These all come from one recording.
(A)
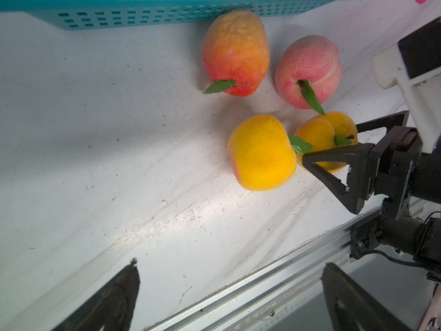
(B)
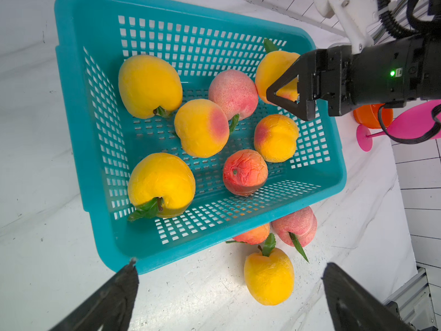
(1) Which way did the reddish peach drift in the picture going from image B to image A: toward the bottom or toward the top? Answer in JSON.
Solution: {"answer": "toward the top"}
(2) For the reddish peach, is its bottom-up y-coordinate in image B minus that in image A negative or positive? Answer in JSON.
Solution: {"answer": "negative"}
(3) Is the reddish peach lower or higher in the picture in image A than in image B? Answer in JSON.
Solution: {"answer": "higher"}
